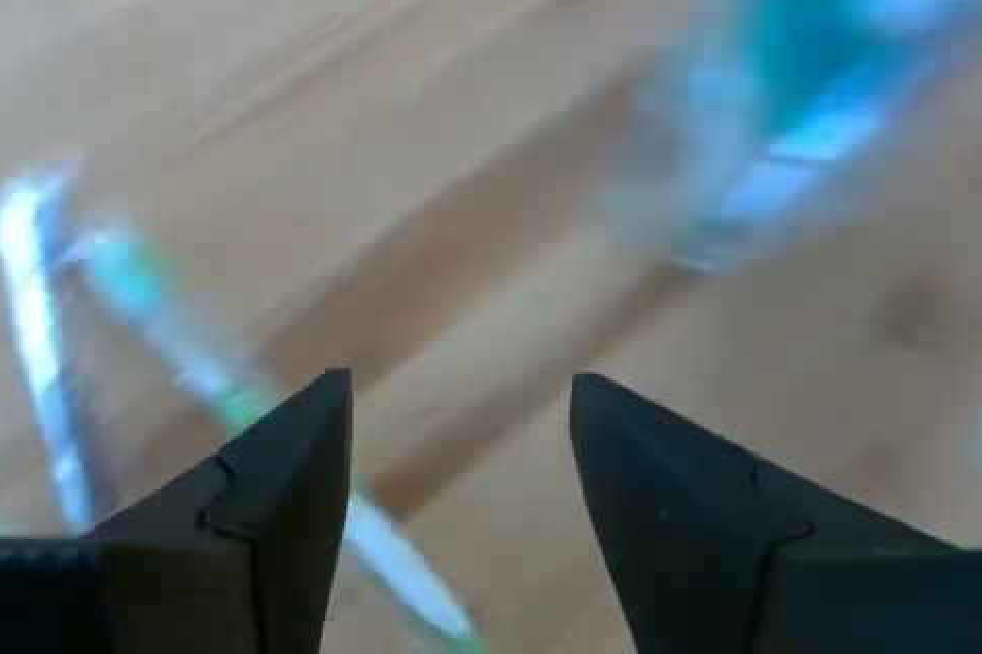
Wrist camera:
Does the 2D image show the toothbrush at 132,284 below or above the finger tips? above
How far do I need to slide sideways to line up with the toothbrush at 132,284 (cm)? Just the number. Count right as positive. -10.4
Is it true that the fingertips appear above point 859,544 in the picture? yes
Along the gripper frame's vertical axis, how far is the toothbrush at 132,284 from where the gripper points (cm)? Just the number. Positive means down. 2.4
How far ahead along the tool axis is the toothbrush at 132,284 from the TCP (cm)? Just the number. 12.6
